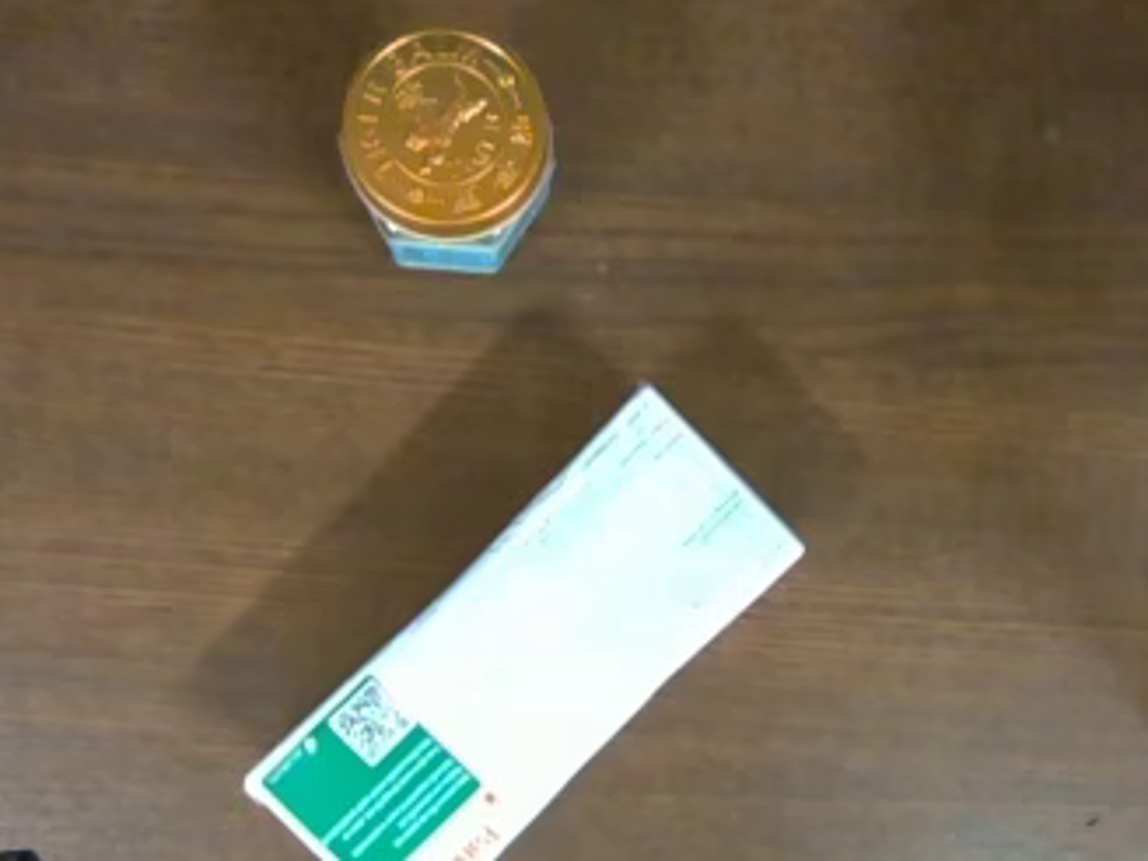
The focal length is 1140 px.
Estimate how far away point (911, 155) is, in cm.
28.1
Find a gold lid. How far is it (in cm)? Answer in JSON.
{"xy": [446, 124], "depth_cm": 21.7}
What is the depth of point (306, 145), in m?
0.264
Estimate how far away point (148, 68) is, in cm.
26.0
